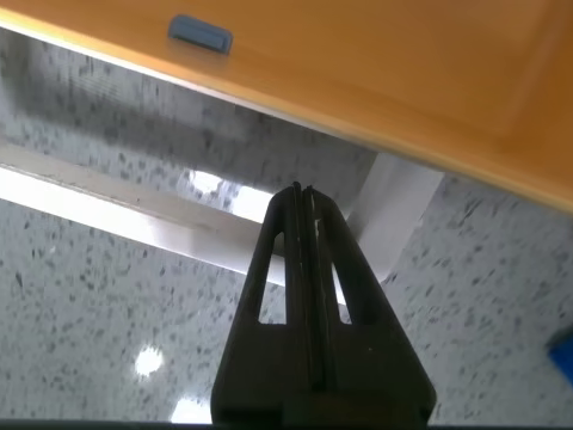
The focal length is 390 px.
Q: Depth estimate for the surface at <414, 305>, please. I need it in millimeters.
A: 171 mm.
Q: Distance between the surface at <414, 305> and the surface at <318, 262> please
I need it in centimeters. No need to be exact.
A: 10 cm.
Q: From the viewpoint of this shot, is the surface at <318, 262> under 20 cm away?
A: Yes.
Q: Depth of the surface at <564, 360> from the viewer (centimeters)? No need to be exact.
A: 17 cm.
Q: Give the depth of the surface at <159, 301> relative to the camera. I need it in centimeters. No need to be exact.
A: 18 cm.
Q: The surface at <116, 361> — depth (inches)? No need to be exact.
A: 8 in.
